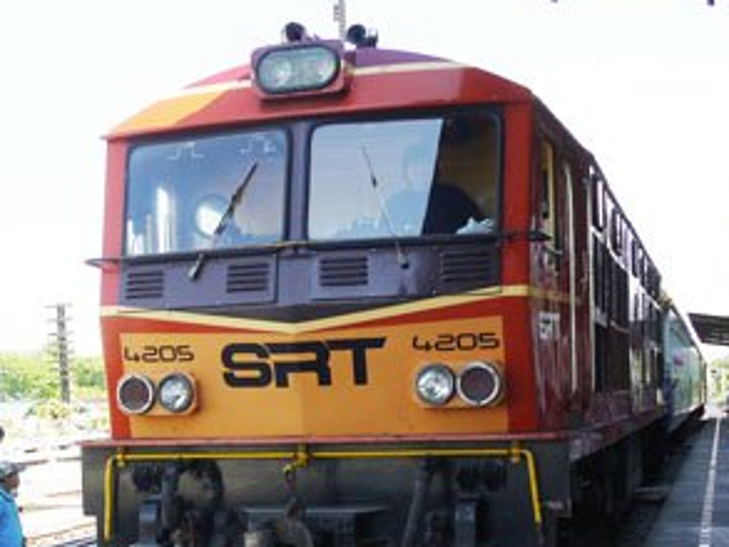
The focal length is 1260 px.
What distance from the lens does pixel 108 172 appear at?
7.49m

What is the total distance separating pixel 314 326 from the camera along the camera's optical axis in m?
6.75

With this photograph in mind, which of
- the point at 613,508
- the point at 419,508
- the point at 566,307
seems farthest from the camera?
the point at 613,508

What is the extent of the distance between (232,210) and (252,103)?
2.01ft

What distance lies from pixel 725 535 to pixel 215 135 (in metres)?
8.23

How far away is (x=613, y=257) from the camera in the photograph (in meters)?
10.7

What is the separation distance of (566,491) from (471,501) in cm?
48

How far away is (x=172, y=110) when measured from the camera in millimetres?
7378

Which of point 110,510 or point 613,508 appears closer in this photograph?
point 110,510

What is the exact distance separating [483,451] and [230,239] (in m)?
1.86

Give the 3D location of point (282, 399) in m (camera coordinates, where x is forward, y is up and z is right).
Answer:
(6.83, -0.68, -0.45)

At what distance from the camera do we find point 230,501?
6881 millimetres

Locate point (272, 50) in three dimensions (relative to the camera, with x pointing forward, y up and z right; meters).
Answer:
(7.14, 1.24, -0.52)

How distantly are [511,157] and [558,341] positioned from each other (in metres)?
1.21

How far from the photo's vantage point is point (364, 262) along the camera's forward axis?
678 cm

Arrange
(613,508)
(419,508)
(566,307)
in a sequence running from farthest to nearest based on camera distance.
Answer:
(613,508)
(566,307)
(419,508)

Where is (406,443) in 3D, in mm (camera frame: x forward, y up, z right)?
(6599, -893, 221)

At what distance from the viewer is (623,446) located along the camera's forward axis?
1159 cm

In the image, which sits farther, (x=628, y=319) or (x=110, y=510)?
(x=628, y=319)

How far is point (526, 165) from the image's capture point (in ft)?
22.4

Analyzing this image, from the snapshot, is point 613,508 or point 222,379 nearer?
point 222,379

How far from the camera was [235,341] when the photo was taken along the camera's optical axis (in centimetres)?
691

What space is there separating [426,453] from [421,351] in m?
0.54
